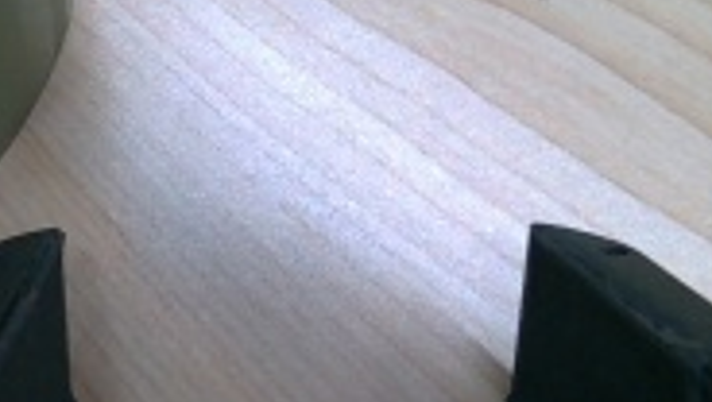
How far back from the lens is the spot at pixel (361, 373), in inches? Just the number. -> 4.3
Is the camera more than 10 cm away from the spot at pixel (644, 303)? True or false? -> False
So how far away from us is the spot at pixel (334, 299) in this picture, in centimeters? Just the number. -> 11.4
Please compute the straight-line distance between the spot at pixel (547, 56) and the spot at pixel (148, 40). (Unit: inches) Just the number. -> 2.6
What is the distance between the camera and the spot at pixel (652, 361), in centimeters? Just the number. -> 7.4
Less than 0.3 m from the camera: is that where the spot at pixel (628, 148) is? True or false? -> True
